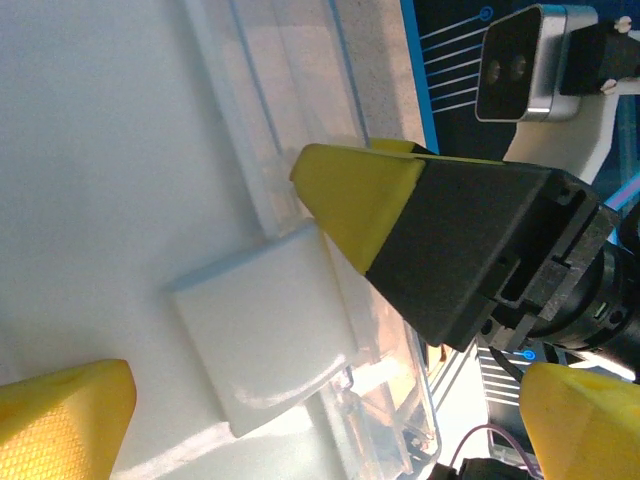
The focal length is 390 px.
Please compute the straight-line distance between pixel (498, 182) and pixel (383, 228). Use cm. Digits only.
3.2
How far off is pixel (518, 234) from whoever took this picture in cm? Digits only.
10.8
What's the distance between pixel (518, 234) and pixel (565, 279) in cm? Digits only.
2.8
How far away from the viewer does pixel (566, 399) sit in cm? Digits only.
7.6
